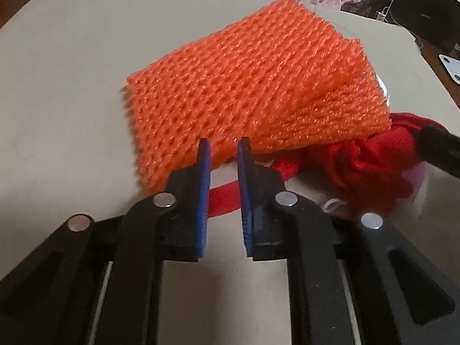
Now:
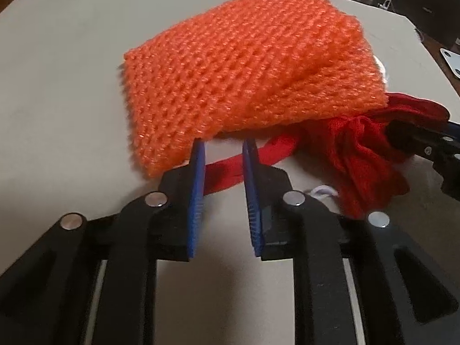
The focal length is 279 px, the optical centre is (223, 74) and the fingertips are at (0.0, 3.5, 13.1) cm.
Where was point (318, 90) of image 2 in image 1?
[322, 116]
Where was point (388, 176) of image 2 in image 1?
[388, 188]
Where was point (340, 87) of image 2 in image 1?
[344, 112]
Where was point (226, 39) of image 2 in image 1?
[231, 67]
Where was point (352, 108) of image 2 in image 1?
[356, 133]
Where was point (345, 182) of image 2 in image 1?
[347, 196]
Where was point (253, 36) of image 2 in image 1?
[258, 64]
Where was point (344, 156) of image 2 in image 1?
[346, 172]
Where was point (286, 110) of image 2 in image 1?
[290, 135]
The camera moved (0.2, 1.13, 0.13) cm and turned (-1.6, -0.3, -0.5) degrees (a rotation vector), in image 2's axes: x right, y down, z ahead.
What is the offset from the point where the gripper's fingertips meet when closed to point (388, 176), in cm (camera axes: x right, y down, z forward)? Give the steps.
In image 1: (388, 188)
Lens distortion: too large to triangulate
Depth ~ 13.8 cm
Right of the camera ~ 9.9 cm
Down from the camera ~ 6.2 cm
From the fingertips = (right, down, depth) - fingertips = (9.9, 6.2, 13.8) - (0.0, 3.5, 13.1) = (9.9, 2.7, 0.7) cm
Is that point where the fingertips would close? no
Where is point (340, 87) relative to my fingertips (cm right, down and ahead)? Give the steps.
In image 1: (344, 112)
Lens distortion: too large to triangulate
Depth ~ 14.4 cm
Right of the camera ~ 6.5 cm
Down from the camera ~ 0.8 cm
From the fingertips = (right, down, depth) - fingertips = (6.5, 0.8, 14.4) - (0.0, 3.5, 13.1) = (6.5, -2.7, 1.3) cm
Is that point where the fingertips would close? no
